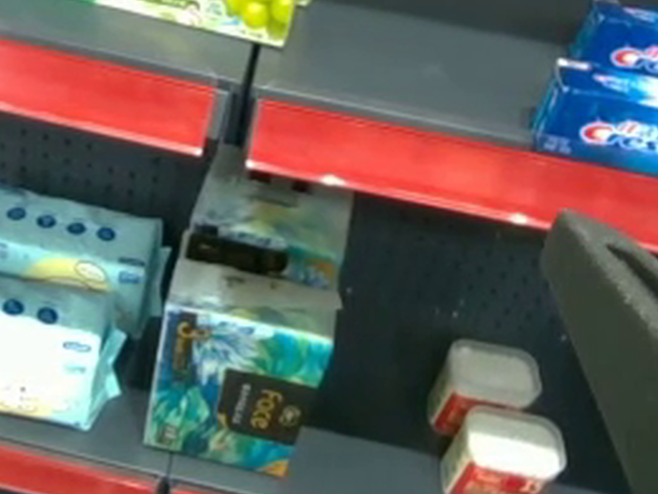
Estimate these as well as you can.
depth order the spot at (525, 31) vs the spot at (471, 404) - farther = spot at (471, 404)
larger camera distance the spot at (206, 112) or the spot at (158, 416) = spot at (158, 416)
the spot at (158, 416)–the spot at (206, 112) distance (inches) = 13.2
